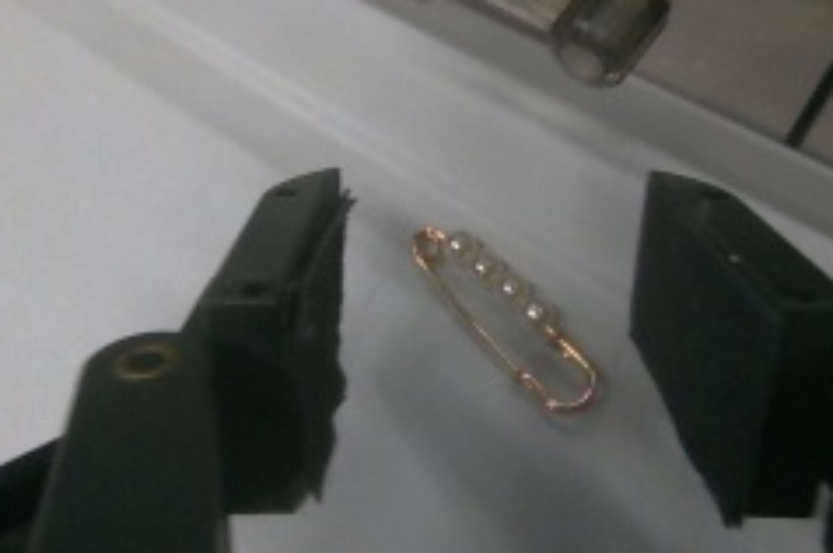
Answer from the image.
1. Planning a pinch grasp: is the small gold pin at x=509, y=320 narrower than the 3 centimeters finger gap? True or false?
true
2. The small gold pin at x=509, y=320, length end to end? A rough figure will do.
~0.04 meters
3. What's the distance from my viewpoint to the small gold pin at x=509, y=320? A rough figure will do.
~0.12 meters
